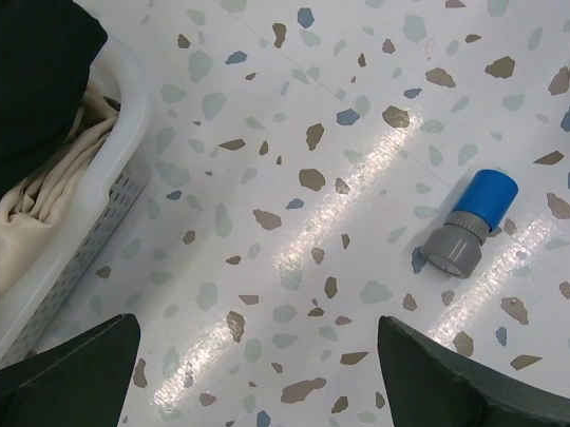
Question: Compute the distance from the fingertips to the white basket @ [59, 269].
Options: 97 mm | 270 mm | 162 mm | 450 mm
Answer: 97 mm

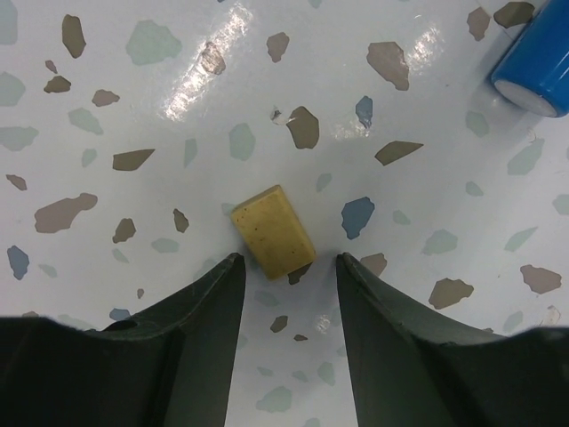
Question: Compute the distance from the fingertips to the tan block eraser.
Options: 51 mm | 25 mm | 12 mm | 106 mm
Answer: 25 mm

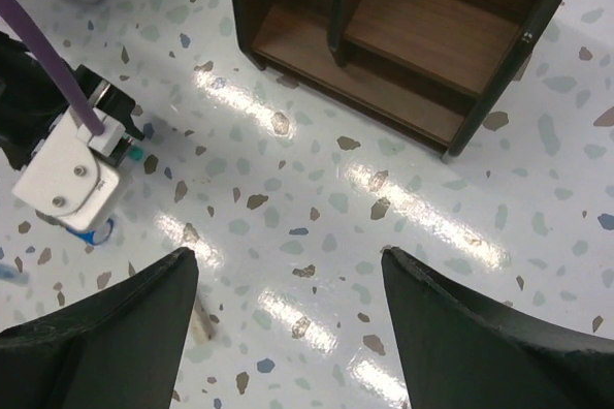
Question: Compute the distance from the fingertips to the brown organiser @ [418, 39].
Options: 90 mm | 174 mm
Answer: 174 mm

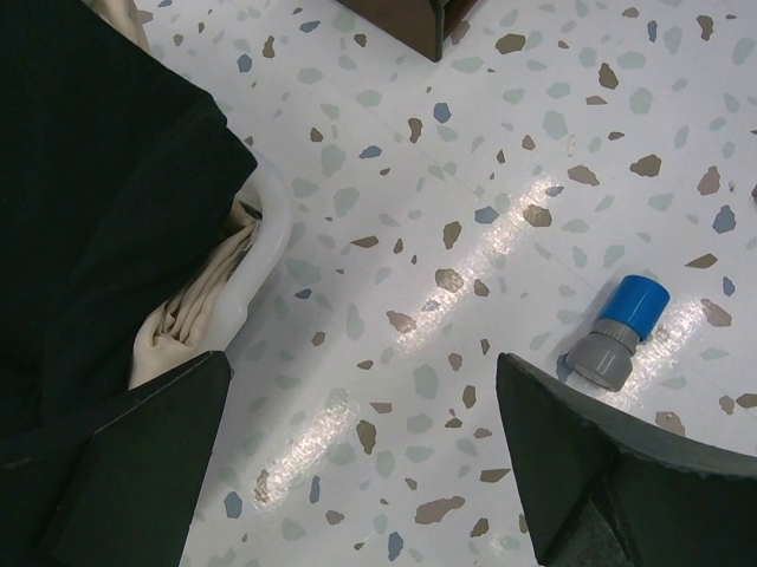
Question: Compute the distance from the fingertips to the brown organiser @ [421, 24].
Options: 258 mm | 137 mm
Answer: 258 mm

